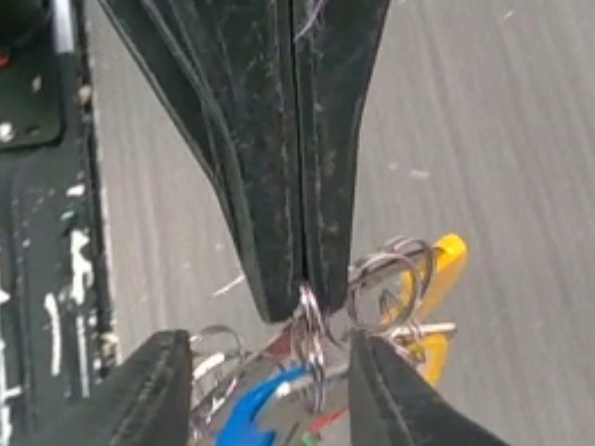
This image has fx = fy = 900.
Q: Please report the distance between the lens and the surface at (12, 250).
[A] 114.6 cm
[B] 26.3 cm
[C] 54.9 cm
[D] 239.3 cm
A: [C] 54.9 cm
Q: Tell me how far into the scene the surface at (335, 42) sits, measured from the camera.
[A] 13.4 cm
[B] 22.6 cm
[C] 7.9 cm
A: [A] 13.4 cm
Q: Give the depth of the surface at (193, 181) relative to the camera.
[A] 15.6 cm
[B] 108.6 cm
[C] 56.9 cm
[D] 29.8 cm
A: [C] 56.9 cm
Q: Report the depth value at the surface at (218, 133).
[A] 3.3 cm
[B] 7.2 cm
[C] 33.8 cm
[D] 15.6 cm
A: [D] 15.6 cm
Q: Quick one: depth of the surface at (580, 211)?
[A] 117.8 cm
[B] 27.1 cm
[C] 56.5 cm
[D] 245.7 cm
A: [C] 56.5 cm
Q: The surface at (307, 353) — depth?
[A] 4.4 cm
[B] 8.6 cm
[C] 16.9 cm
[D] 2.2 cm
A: [C] 16.9 cm
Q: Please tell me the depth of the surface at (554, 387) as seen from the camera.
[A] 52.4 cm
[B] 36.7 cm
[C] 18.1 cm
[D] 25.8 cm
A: [A] 52.4 cm
